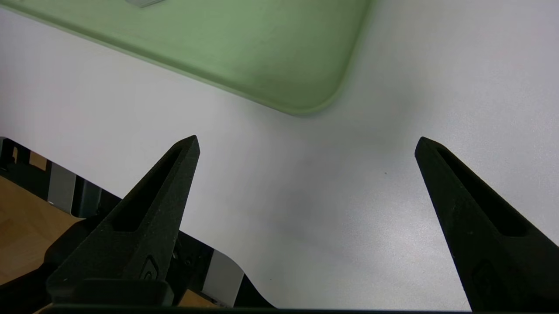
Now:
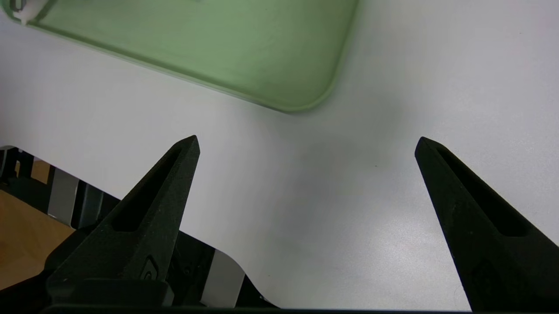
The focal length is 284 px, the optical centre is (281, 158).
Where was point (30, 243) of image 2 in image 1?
[36, 220]
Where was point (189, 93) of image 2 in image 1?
[186, 88]
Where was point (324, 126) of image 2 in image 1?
[331, 129]
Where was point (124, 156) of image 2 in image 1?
[120, 152]
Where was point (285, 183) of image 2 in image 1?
[288, 187]
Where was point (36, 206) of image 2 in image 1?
[36, 193]
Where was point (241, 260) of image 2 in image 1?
[242, 261]
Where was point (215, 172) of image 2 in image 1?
[215, 173]
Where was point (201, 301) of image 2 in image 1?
[203, 291]
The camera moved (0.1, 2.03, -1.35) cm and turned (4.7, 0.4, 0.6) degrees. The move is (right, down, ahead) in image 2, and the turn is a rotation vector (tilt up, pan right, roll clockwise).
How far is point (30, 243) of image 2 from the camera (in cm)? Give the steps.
Match in image 1: (36, 220)
Lens distortion: small
With the camera's turn undone = (36, 220) rotated by (-4.7, -0.4, -0.6) degrees = (28, 248)
Shift in y = 248 − 243 = 5 px, too small to triangulate
Depth ≈ 147.7 cm
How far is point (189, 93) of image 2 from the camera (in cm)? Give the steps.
Match in image 1: (186, 88)
Lens distortion: small
With the camera's turn undone = (186, 88) rotated by (-4.7, -0.4, -0.6) degrees = (185, 113)
Shift in y = 113 − 93 = 20 px
Pixels from centre = 113 − 158 = -45 px
Depth = (focal length × move down − pixels from centre × move ahead) / shift = (284 × 2.03 − (-45) × (-1.35)) / 20 = (576.52 − 60.75) / 20 = 515.77 / 20 = 25.8 cm
